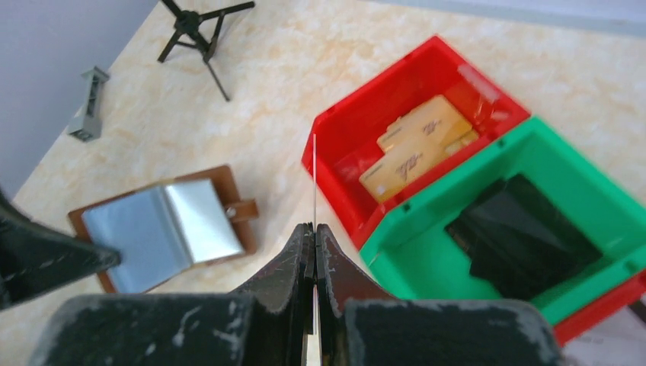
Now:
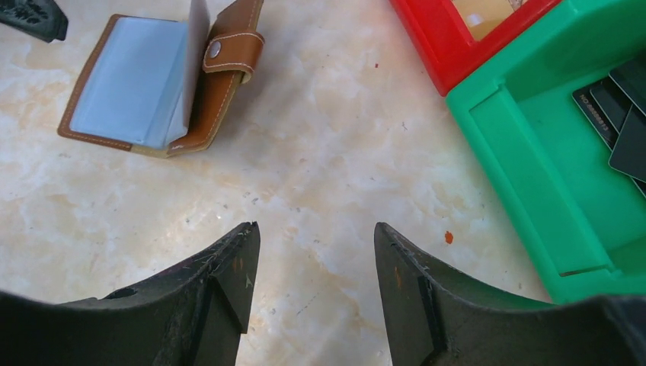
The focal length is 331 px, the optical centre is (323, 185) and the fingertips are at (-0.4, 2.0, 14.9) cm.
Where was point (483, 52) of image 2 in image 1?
[365, 234]
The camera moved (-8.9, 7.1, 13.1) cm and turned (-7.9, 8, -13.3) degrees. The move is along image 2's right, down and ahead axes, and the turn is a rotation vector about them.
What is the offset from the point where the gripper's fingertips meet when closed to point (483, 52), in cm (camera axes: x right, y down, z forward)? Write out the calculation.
Same point in image 1: (365, 234)
Lens distortion: small
Without the rotation = (365, 234) rotated by (7.9, -8, 13.3) degrees = (312, 191)
Parallax in x = 312 - 483 = -171 px
Pixels from centre = 312 - 323 = -11 px
Depth = (focal length · move right - pixels from centre · move ahead) / parallax = (331 · (-8.9) - (-11) · 13.1) / (-171) = (-2945.9 - (-144.1)) / (-171) = -2801.8 / (-171) = 16.4 cm
Right of the camera = (x - centre x) · depth / focal length = (483 - 323) · 16.4 / 331 = 7.9 cm
Down from the camera = (y - centre y) · depth / focal length = (52 - 185) · 16.4 / 331 = -6.6 cm
Offset = (right, down, depth) - fingertips = (7.9, -6.6, 16.4) - (-0.4, 2.0, 14.9) = (8.3, -8.6, 1.5) cm
If I closed now, would that point be between the fingertips? no
